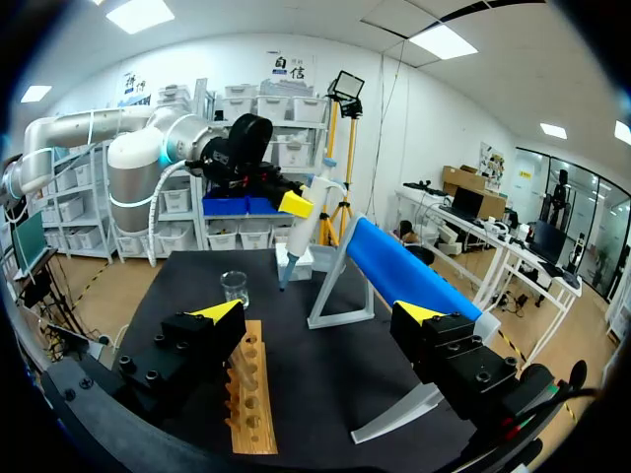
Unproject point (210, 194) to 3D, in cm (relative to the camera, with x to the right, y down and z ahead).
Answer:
(-111.7, -36.5, 190.5)

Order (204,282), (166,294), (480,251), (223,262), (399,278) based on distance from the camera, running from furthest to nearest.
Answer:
1. (480,251)
2. (223,262)
3. (204,282)
4. (166,294)
5. (399,278)

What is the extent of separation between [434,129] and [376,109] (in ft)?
3.468

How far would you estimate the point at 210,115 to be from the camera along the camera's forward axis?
1.710 m

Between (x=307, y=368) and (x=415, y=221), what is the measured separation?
9.600 feet

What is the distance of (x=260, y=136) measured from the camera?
26.1 cm

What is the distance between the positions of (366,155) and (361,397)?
251.9 cm

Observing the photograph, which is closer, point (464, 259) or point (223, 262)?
point (223, 262)

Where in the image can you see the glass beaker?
(235, 288)

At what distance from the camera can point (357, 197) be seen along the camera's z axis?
8.565 ft

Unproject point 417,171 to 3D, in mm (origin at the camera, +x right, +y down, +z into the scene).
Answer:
(1422, -849, 2711)

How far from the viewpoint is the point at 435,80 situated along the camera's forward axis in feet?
7.242

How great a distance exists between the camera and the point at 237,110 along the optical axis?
1.532m

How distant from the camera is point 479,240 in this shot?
8.601ft

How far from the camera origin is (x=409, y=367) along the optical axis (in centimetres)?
33.3

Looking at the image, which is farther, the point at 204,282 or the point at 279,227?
the point at 279,227

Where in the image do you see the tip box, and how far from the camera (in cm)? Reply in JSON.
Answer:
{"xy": [302, 270], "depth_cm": 60.7}

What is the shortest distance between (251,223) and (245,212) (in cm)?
35.0

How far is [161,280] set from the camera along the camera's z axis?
506 mm
